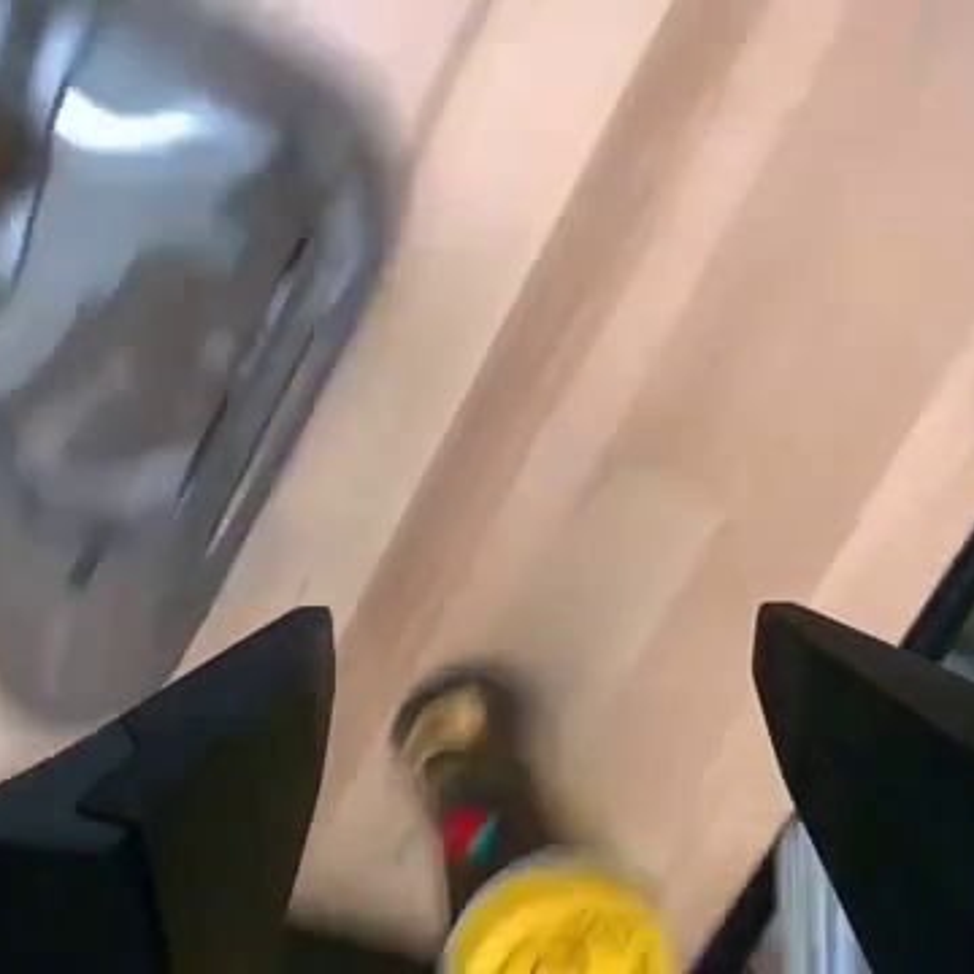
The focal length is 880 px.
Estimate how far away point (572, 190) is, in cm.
24.2
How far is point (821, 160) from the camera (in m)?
0.25
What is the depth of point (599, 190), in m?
0.24
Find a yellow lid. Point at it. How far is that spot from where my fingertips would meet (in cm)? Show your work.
Where the fingertips would meet: pixel (531, 647), depth: about 11.0 cm
Yellow lid: pixel (555, 921), depth: about 18.2 cm
Ahead = object depth - fingertip depth = 18.2 - 11.0 = 7.2 cm
Right of the fingertips: about 1.2 cm
Down from the fingertips: about 7.0 cm
Total distance = sqrt(ahead^2 + right^2 + down^2) = sqrt(7.2^2 + 1.2^2 + 7.0^2) = 10.1 cm
